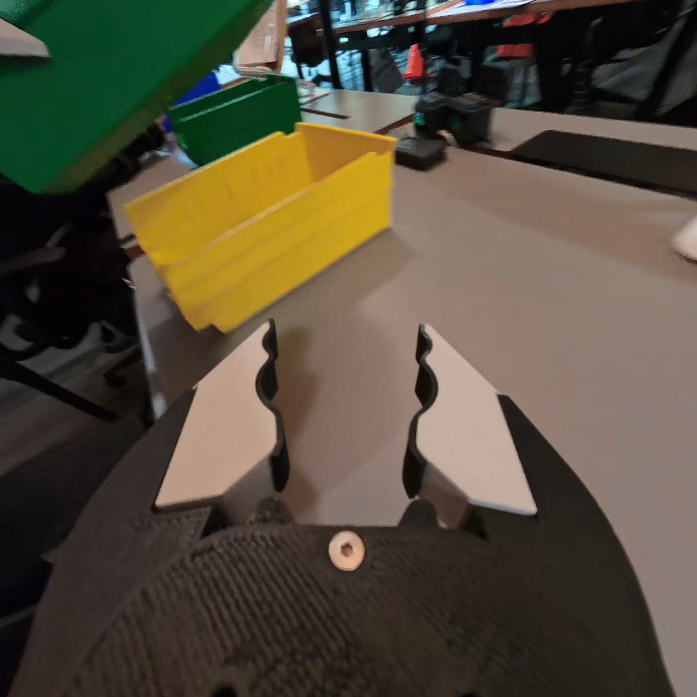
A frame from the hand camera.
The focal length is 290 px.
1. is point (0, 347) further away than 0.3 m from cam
yes
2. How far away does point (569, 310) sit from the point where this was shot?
26.8 cm
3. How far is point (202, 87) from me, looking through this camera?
92.9 cm
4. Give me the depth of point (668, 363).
22.1 cm
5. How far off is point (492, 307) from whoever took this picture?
28.9 cm
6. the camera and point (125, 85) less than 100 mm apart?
no
